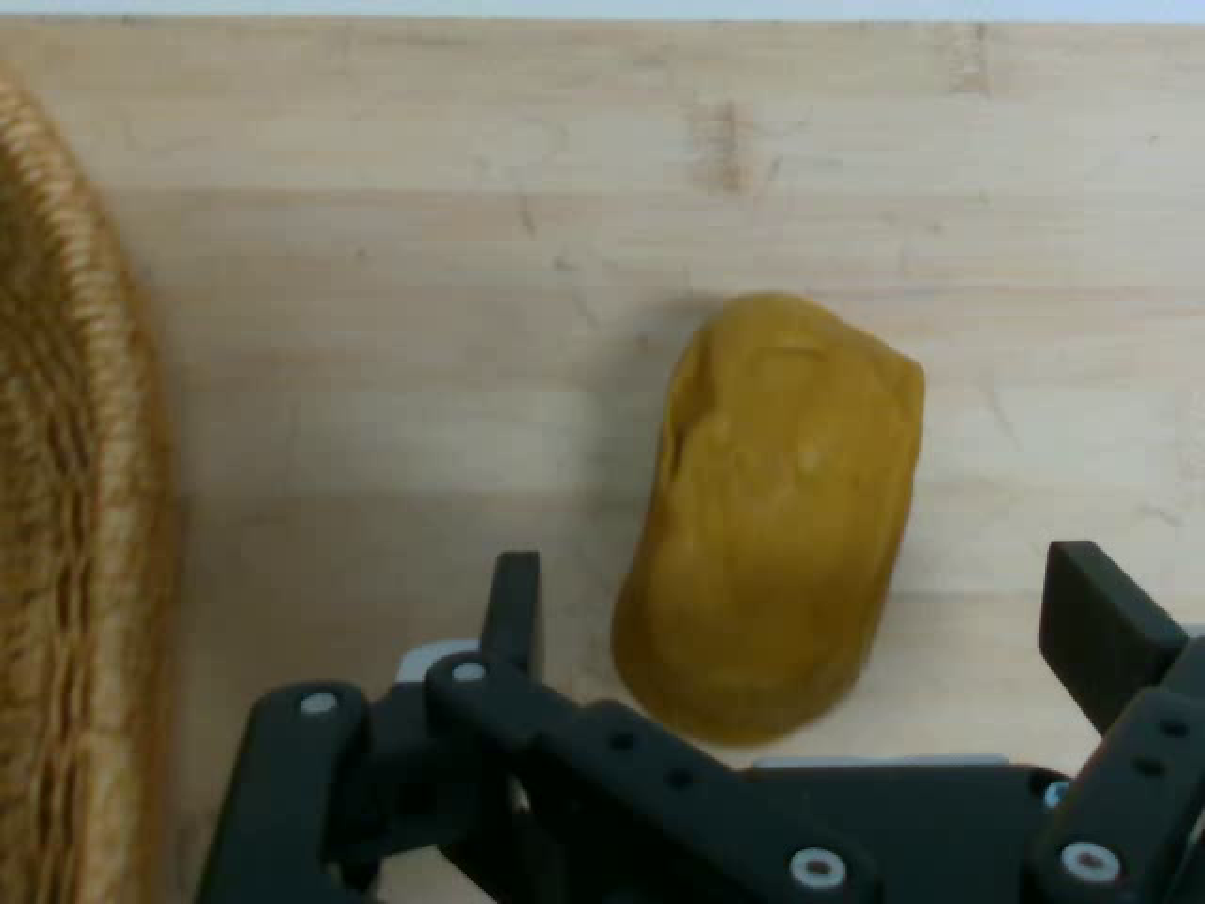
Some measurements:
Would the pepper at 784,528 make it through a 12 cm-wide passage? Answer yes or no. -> yes
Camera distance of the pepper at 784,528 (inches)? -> Approximately 8.4 in.
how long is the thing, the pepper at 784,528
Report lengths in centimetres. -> Around 9.1 cm, longest side.
